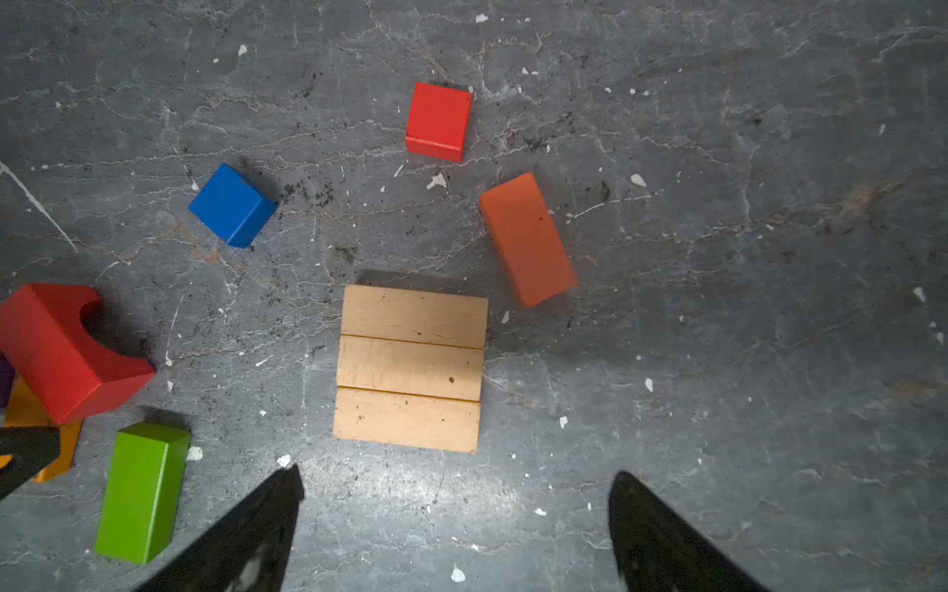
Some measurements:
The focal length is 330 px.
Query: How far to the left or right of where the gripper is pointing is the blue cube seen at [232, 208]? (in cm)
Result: left by 11.2
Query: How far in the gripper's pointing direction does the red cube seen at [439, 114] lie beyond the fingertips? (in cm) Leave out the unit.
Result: 13.1
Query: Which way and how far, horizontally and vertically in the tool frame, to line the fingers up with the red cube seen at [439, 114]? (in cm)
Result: left by 0.5 / up by 8.9
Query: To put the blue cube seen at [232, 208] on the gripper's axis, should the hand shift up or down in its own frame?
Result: up
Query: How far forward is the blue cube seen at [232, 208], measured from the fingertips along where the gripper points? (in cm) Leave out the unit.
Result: 11.4
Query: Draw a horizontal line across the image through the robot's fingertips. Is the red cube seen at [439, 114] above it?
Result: Yes.
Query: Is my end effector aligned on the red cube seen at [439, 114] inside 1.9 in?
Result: No.
